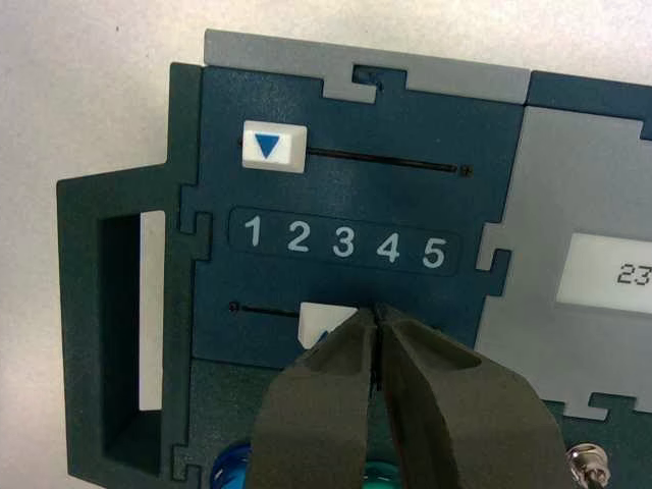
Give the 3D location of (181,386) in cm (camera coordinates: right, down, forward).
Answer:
(-5.3, 5.2, 16.2)

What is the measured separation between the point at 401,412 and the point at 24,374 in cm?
26.0

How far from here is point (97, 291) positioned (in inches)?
6.15

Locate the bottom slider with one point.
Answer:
(320,324)

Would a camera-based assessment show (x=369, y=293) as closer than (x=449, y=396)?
No

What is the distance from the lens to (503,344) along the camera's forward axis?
149 mm

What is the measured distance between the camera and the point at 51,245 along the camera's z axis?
249mm

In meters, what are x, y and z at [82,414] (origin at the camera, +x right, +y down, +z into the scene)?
(-0.092, 0.065, 0.169)

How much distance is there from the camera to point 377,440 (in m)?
0.162

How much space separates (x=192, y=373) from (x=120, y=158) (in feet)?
0.434

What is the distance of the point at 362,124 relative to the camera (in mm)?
135

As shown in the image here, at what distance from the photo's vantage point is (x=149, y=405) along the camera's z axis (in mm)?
270

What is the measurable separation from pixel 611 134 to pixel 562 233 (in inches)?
1.33

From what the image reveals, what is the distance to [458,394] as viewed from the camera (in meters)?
0.077

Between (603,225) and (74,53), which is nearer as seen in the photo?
(603,225)

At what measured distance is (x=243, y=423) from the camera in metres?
0.164

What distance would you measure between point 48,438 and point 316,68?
28.7 cm

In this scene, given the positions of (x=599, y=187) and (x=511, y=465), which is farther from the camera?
(x=599, y=187)
